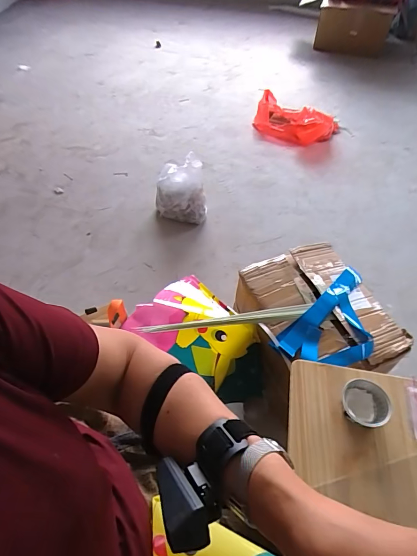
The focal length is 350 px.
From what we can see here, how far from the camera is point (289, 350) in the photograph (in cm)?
92.6

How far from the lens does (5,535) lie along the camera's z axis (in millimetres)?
210

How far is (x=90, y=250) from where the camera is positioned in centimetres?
160.8

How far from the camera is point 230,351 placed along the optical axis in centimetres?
100.2

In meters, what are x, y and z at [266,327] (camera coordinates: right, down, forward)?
(0.160, 0.138, 0.975)

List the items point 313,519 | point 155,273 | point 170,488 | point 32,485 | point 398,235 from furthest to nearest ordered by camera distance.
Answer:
point 398,235, point 155,273, point 170,488, point 32,485, point 313,519

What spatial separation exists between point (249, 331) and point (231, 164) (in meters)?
1.328

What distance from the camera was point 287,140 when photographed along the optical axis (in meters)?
2.280

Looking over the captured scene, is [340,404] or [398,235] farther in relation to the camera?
[398,235]

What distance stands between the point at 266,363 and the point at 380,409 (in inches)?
20.84

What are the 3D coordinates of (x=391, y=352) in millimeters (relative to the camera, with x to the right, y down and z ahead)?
(490, 201, 937)

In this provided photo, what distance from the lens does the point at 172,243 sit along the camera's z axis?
171.0cm

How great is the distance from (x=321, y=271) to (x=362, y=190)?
101.0 centimetres

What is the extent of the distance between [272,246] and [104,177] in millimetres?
1026

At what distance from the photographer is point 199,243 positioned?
1.668 m

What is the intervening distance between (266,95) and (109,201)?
1.296 meters

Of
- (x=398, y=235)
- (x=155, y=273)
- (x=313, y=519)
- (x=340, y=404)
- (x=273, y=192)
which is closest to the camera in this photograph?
(x=313, y=519)

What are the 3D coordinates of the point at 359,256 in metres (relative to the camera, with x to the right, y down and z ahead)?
(0.710, -0.102, 1.642)

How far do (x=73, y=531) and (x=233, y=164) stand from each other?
2.017 metres

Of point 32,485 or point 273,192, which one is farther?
point 273,192

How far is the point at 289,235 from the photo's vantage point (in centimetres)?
167.0

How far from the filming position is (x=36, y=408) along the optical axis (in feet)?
0.879

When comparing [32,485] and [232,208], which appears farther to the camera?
[232,208]
